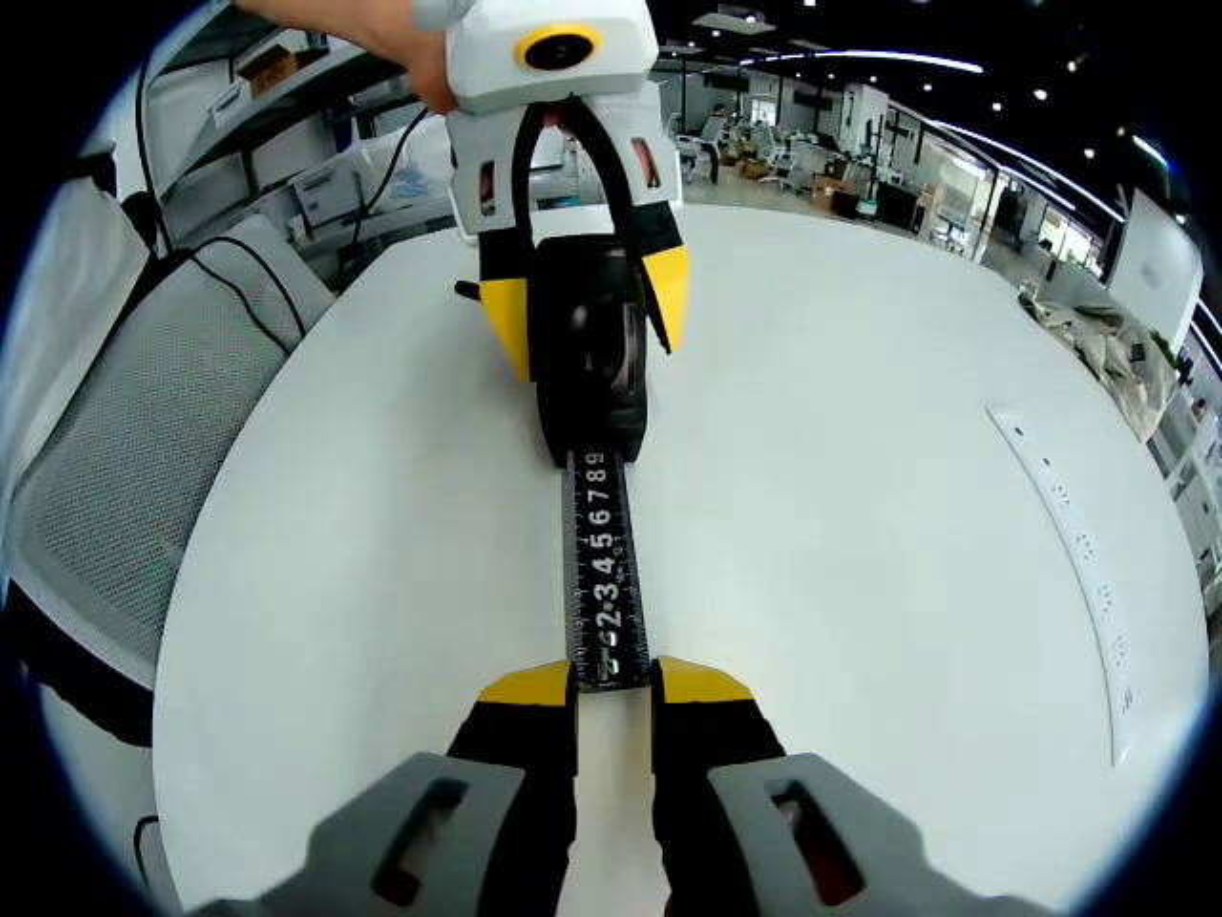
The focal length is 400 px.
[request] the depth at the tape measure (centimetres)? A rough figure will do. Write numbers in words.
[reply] Twelve centimetres
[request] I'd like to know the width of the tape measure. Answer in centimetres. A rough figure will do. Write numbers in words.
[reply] Two centimetres
